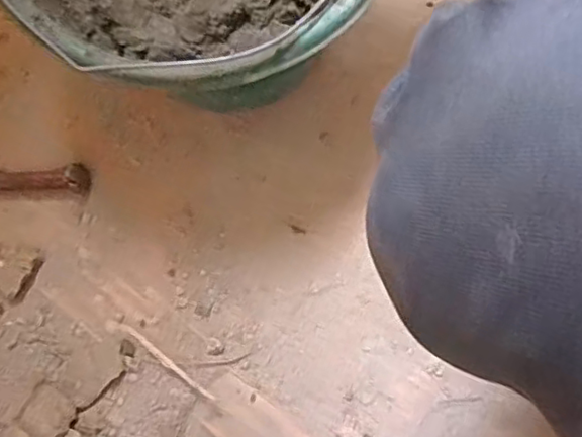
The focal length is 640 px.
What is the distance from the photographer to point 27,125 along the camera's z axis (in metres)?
0.588

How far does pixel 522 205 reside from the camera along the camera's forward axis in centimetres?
14.0

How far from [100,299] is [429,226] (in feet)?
1.404

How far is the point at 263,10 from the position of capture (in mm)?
450

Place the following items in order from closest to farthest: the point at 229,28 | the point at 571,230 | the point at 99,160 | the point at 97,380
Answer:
the point at 571,230 < the point at 229,28 < the point at 97,380 < the point at 99,160

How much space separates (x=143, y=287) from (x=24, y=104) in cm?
20.4

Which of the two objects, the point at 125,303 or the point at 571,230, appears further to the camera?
the point at 125,303

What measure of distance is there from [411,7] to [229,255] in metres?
0.290

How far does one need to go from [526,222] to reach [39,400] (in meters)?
0.465

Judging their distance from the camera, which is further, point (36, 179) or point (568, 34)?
point (36, 179)

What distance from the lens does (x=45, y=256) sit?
0.549m

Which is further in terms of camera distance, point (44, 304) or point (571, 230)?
point (44, 304)

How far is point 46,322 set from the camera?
536mm

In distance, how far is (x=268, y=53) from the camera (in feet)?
1.274

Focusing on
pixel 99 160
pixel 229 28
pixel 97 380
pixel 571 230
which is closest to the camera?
pixel 571 230

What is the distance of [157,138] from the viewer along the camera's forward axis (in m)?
0.578

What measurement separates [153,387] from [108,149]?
21.0 cm

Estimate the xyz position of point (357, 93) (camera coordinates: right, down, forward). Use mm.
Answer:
(62, -116, 583)

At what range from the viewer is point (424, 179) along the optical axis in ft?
0.538

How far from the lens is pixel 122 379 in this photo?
0.520 metres

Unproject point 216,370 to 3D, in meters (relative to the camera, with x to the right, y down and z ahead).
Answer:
(-0.057, 0.121, 0.516)

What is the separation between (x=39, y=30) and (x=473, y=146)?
13.06 inches

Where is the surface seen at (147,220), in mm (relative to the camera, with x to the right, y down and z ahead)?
(-121, 1, 558)
